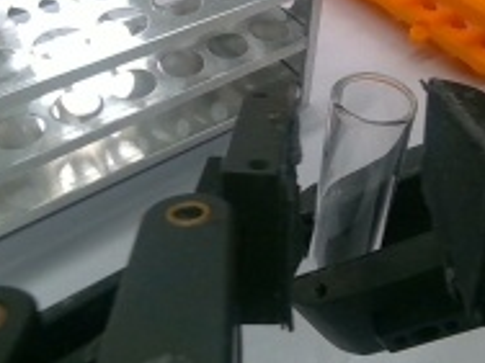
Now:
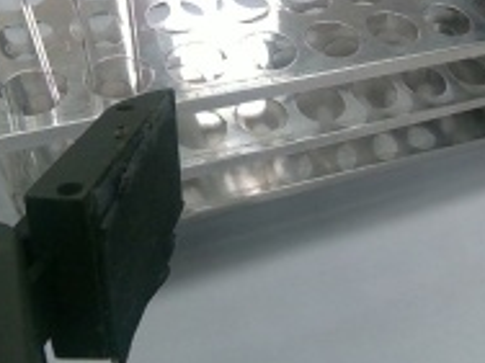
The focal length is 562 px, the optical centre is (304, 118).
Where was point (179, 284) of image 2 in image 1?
out of view
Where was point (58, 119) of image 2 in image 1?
out of view
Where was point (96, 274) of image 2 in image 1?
on the gripper
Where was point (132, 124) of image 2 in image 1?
on the gripper
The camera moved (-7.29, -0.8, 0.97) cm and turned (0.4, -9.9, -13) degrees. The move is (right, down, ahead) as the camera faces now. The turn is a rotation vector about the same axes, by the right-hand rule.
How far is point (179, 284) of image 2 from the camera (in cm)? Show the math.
Match in image 1: out of view, so can't triangulate
Estimated depth ≈ 19.9 cm
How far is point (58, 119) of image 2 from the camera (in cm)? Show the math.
Match in image 1: out of view, so can't triangulate
Estimated depth ≈ 14.9 cm
